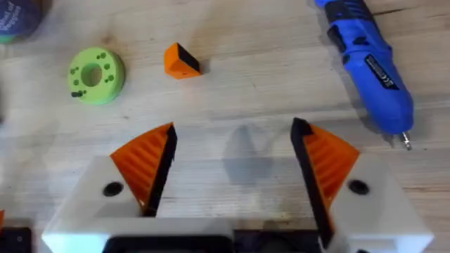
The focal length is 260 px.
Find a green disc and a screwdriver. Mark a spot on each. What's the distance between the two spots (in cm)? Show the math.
Green disc: pixel (95, 76), depth ≈ 42.4 cm
Screwdriver: pixel (354, 34), depth ≈ 31.9 cm
Difference across the image ≈ 37.5 cm
Depth difference = 42.4 − 31.9 = 10.5 cm
Distance = √(difference across the image² + depth difference²) = √(37.5² + 10.5²) = 38.9 cm
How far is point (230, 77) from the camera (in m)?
0.383
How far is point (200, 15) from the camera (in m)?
0.401
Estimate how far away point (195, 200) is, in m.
0.377
